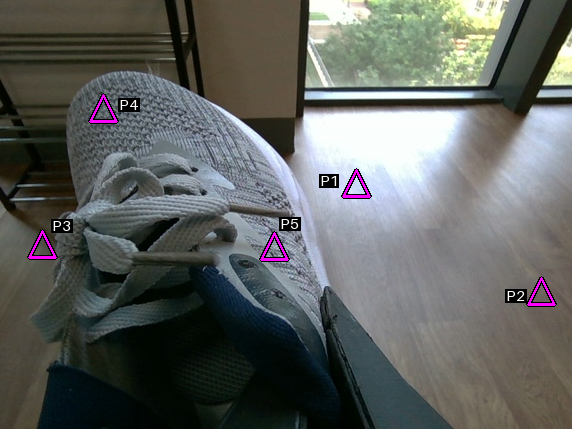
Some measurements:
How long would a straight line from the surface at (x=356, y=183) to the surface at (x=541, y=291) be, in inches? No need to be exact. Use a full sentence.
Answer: Between the surface at (x=356, y=183) and the surface at (x=541, y=291), the distance is 19 inches.
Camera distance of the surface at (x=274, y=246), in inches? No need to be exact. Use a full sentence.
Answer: The estimated depth of the surface at (x=274, y=246) from the camera is 4 inches.
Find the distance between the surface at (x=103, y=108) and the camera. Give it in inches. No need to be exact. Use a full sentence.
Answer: The camera sees the surface at (x=103, y=108) at a depth of 6 inches.
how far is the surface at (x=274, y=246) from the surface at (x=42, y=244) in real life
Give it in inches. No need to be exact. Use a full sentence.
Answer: distance from the surface at (x=42, y=244) to the surface at (x=274, y=246) is roughly 34 inches
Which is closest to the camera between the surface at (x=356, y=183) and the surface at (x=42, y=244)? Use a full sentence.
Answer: When the surface at (x=356, y=183) and the surface at (x=42, y=244) are compared by distance to the camera, the closer is the surface at (x=42, y=244).
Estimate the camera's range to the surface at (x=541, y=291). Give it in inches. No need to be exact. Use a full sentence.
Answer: The surface at (x=541, y=291) appears at a camera distance of 28 inches.
